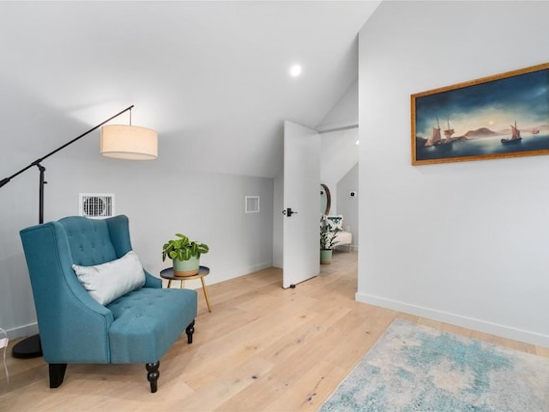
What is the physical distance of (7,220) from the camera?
2136 millimetres

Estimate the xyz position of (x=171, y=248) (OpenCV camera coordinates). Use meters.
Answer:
(-0.90, 0.37, 2.52)

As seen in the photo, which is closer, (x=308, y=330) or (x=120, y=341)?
(x=120, y=341)

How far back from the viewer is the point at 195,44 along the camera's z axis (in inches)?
89.2

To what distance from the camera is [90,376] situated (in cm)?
176

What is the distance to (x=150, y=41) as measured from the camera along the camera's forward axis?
2.06 meters

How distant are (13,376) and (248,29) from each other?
9.63 feet

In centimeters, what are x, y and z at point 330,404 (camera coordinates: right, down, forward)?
(30, 105, 154)

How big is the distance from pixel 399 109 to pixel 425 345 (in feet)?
6.92

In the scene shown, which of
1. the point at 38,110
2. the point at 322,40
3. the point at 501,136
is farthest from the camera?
the point at 322,40

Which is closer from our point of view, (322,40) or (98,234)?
(98,234)

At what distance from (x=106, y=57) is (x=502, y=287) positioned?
3.47m

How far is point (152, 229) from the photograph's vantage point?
3062mm

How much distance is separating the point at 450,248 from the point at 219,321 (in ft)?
7.08

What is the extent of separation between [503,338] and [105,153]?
3371 mm

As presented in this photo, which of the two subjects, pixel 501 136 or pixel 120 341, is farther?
pixel 501 136

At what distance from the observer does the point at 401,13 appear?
286 cm

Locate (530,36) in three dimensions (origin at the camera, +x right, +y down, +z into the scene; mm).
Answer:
(1964, -1306, 2270)

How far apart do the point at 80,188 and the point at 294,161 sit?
2289 millimetres

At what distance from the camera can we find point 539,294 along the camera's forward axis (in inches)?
88.7

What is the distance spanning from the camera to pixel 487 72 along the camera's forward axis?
2.44 metres

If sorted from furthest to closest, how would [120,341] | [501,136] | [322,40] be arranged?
[322,40]
[501,136]
[120,341]

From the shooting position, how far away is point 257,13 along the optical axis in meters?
2.34
